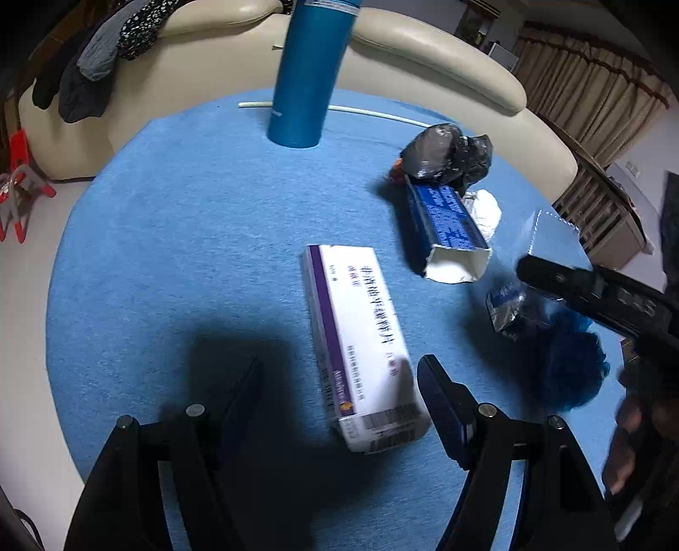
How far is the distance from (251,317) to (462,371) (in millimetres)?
145

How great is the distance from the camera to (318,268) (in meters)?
0.156

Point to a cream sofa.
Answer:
(425, 55)

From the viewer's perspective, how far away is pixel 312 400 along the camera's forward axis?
130mm

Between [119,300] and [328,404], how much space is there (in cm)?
14.5

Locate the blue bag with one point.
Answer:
(569,365)

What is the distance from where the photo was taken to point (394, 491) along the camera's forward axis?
0.361 feet

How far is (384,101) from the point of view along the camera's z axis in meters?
0.476

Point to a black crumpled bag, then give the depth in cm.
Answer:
(446, 157), 17.5 cm

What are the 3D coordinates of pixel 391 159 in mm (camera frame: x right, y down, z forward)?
(68, -171, 301)

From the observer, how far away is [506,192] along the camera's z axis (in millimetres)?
381

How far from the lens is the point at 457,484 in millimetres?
116

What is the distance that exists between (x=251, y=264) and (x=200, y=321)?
5.2 cm

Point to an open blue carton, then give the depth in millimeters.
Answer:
(446, 221), 183 millimeters

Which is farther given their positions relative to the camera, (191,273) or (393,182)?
(393,182)

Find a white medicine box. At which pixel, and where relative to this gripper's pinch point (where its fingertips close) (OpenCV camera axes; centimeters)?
(361, 343), offset (1.2, -0.7, 0.5)

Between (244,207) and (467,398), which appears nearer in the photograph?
(467,398)

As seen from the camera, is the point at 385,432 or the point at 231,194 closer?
the point at 385,432

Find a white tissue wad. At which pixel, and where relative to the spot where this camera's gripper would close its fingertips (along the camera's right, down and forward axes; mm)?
(482, 208), offset (141, -116, 88)

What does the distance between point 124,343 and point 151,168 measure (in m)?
0.183

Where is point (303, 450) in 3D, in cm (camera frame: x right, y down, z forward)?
(-1.8, 8.1, 11.4)

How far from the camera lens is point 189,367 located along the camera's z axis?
0.392 ft

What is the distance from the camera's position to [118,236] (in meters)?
0.145
